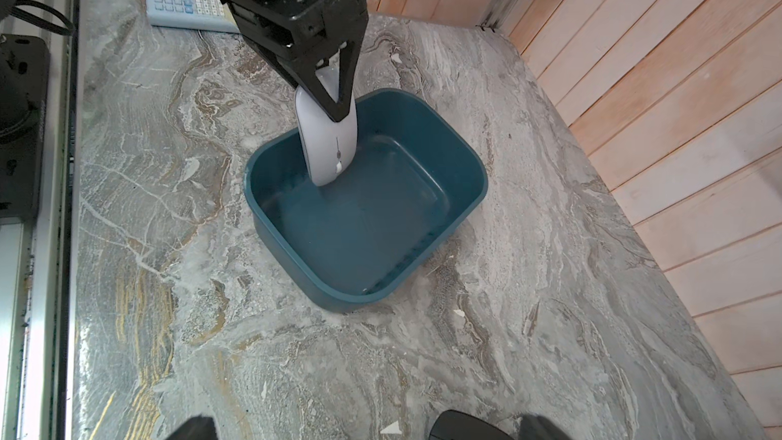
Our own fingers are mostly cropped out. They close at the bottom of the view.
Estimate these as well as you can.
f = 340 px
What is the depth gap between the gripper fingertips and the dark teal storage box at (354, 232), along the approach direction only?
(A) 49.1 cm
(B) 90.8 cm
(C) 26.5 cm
C
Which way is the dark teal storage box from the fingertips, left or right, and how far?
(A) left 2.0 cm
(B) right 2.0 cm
A
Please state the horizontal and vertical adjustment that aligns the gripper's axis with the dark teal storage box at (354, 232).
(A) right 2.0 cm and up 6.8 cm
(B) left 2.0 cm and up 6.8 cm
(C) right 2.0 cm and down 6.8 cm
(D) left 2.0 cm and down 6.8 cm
D
